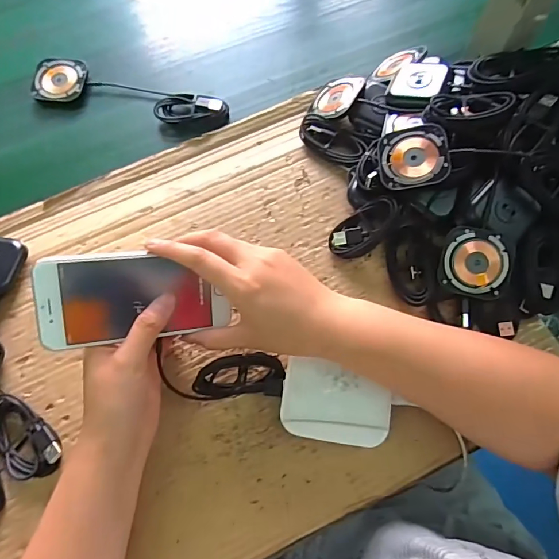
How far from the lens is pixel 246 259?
312 mm

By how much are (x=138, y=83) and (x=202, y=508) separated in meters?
0.457

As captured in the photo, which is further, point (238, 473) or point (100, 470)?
point (238, 473)

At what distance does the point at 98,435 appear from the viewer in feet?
0.966

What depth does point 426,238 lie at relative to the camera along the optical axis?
404mm

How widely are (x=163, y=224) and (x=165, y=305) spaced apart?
0.452ft

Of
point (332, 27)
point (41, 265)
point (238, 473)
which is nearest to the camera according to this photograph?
point (41, 265)

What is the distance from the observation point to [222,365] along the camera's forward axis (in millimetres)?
353

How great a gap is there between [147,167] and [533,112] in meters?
0.380

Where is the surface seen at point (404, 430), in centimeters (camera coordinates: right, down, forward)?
(10.8, 13.0, 36.5)

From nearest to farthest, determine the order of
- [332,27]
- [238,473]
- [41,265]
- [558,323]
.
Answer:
[41,265]
[238,473]
[558,323]
[332,27]

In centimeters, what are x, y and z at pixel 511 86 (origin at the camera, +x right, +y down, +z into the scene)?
(21.2, -17.7, 38.2)

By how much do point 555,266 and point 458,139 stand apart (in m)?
0.145

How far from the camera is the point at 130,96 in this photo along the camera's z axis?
1.613 feet

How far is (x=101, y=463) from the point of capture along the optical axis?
0.293 meters

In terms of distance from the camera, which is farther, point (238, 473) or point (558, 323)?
point (558, 323)

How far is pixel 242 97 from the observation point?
0.497 m

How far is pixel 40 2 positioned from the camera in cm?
55.0

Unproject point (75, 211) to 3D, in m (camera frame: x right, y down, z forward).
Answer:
(-0.213, -0.071, 0.444)

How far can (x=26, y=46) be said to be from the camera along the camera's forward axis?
1.756ft

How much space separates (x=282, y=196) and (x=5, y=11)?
0.445 meters

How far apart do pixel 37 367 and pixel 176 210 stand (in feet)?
0.633

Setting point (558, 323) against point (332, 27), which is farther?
point (332, 27)
